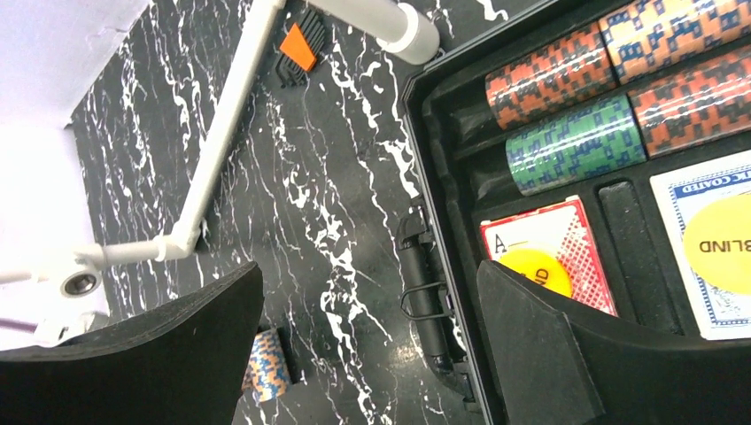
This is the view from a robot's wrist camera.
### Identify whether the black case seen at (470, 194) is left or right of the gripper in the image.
Right.

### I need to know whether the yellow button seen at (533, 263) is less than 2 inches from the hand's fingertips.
No.

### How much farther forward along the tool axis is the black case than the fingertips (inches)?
About 4.3 inches.

